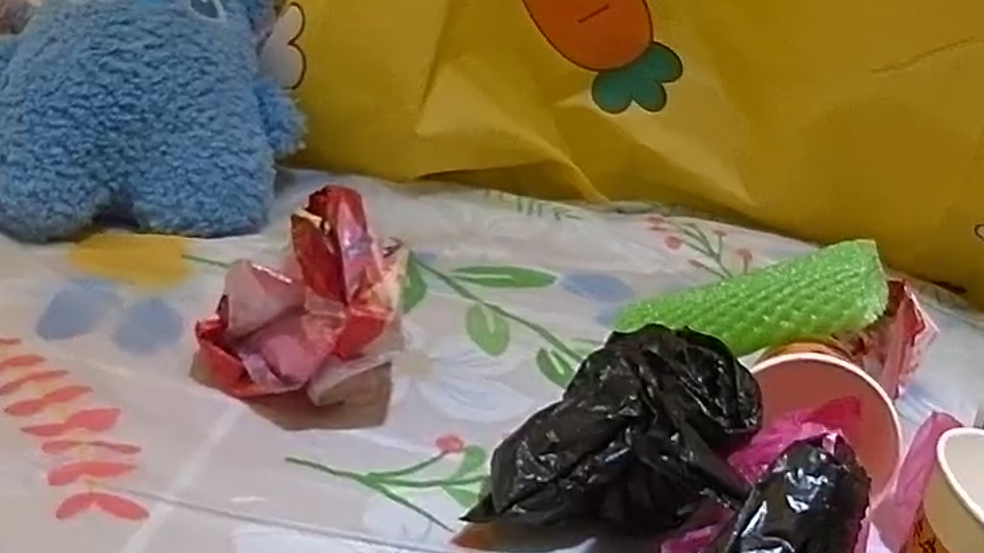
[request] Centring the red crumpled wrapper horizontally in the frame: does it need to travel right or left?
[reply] right
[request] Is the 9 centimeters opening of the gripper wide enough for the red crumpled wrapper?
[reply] yep
